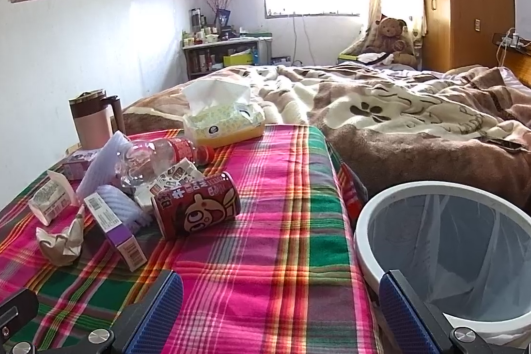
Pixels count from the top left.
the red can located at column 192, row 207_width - 1.9 inches
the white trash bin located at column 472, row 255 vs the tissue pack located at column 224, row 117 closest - the white trash bin
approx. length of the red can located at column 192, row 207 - 3.4 inches
